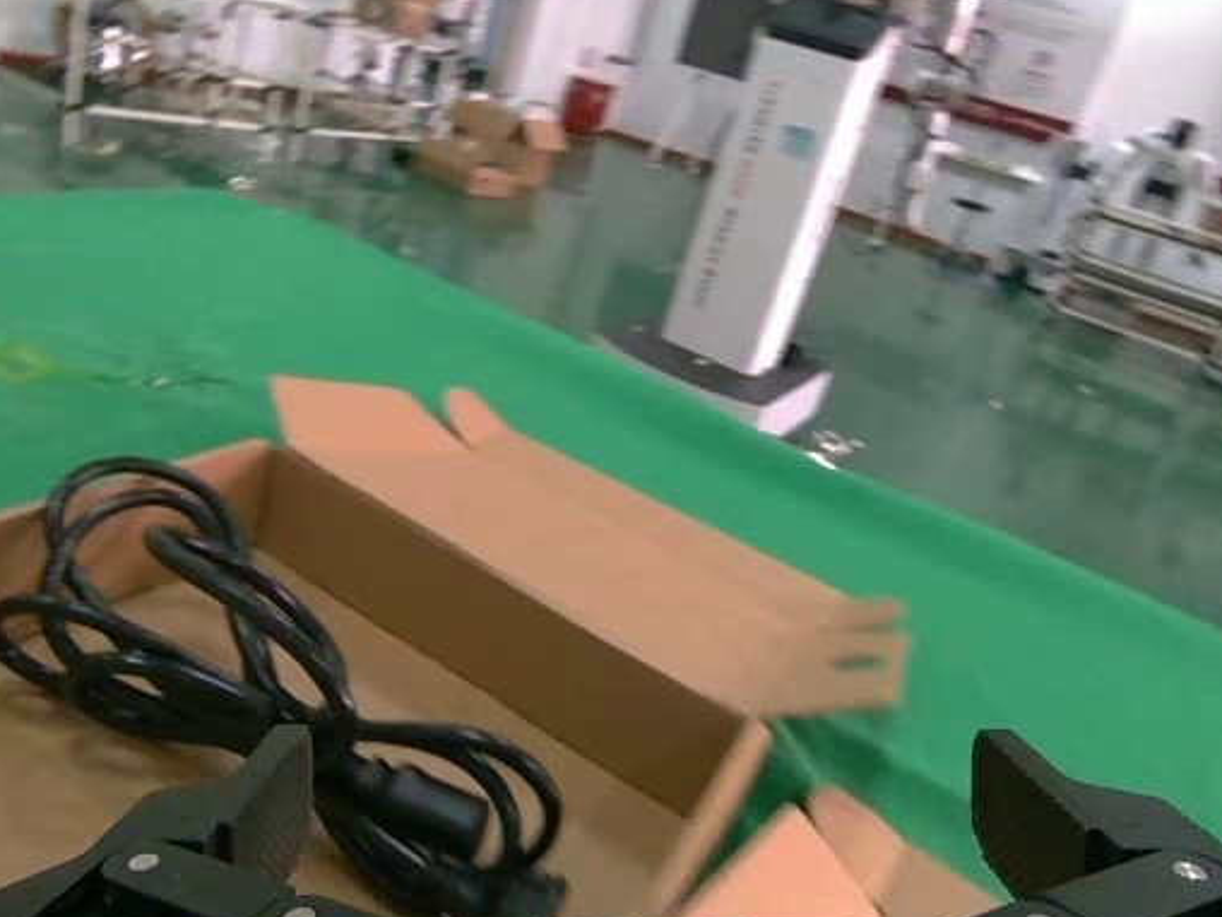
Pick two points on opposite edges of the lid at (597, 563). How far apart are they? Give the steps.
Actual size ≈ 28.6 cm
Opposite edges: (280, 415), (879, 696)
Apparent size = √((879 - 280)² + (696 - 415)²) = 662 px
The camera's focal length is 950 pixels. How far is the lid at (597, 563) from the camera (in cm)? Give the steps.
Distance = focal length × actual size / apparent size = 950 × 28.6 / 662 = 41.0 cm
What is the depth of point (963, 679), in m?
0.484
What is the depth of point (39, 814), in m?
0.276
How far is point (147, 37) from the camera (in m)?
4.342
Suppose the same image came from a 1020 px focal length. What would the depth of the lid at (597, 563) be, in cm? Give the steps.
Distance = focal length × actual size / apparent size = 1020 × 28.6 / 662 = 44.1 cm
